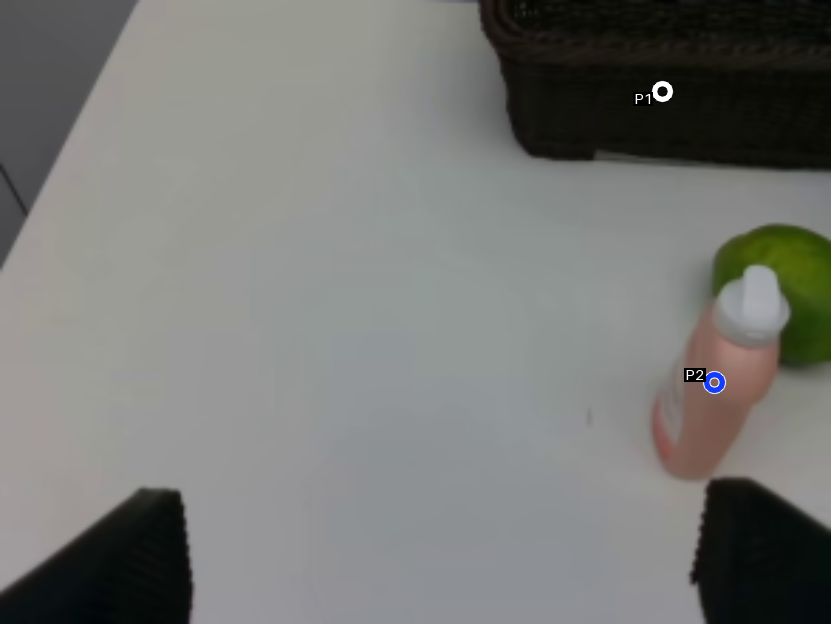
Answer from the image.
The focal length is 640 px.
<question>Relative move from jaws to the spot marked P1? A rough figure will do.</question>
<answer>Right 17cm / up 4cm / forward 36cm.</answer>
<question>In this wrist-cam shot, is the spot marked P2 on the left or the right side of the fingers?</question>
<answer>Right.</answer>
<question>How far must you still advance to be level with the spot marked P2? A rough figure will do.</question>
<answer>17cm.</answer>
